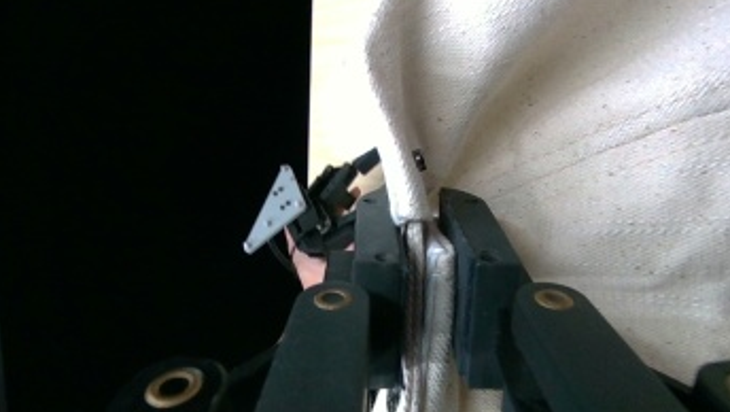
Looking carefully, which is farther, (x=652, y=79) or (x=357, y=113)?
(x=357, y=113)

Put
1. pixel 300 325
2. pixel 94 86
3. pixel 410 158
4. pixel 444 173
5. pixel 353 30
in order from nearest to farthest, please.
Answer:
pixel 300 325
pixel 410 158
pixel 444 173
pixel 353 30
pixel 94 86

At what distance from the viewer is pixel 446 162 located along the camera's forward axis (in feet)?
0.46

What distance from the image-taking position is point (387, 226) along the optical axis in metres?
0.10

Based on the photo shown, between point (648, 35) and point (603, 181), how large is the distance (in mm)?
54

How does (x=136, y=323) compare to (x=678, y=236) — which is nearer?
(x=678, y=236)

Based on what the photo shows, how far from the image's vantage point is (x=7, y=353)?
84.7 centimetres

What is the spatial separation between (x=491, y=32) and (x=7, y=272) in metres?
0.96

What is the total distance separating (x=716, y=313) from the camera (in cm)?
16.3

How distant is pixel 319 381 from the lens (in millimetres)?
59

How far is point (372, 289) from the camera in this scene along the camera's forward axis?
84 mm

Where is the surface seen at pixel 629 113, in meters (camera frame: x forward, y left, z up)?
(0.161, -0.094, 0.033)

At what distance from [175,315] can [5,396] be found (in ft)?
1.01

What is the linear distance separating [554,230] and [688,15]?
90 mm

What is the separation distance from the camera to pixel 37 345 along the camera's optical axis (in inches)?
34.26

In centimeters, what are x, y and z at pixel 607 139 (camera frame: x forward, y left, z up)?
(16.3, -8.8, 2.4)

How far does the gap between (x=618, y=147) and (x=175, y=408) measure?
0.16m

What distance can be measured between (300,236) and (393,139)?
371 millimetres

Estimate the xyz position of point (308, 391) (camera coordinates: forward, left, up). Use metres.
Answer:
(0.058, 0.007, -0.023)

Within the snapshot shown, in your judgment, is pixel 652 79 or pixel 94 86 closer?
pixel 652 79

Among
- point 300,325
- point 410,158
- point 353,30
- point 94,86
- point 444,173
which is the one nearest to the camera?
point 300,325

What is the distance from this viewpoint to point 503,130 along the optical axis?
164 millimetres

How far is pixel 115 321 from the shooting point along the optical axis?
94.5cm
